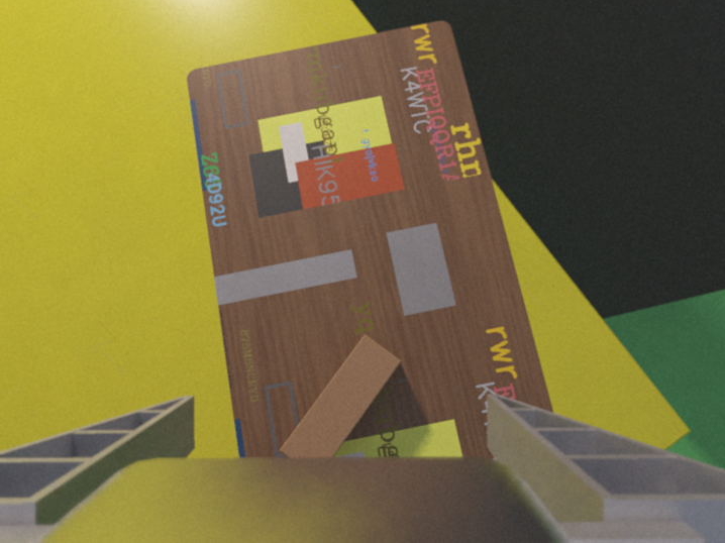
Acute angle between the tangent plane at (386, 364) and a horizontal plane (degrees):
0 deg
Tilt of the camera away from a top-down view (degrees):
12 deg
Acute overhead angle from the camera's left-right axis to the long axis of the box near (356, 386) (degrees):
53 deg
